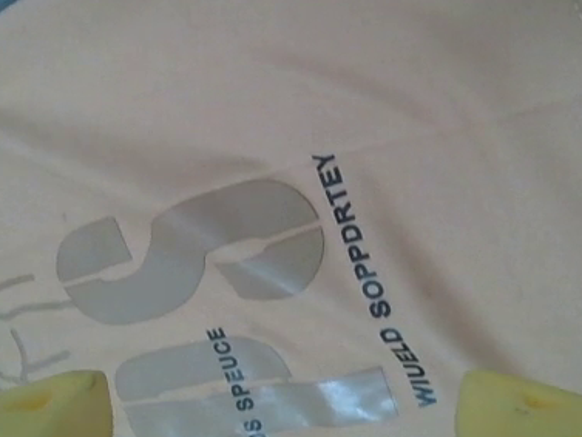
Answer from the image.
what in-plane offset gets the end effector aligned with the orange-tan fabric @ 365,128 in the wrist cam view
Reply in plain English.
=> 2.3 centimetres to the right and 1.0 centimetres up, roughly.
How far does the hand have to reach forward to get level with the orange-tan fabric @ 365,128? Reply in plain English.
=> 8.6 centimetres in the pointing direction.
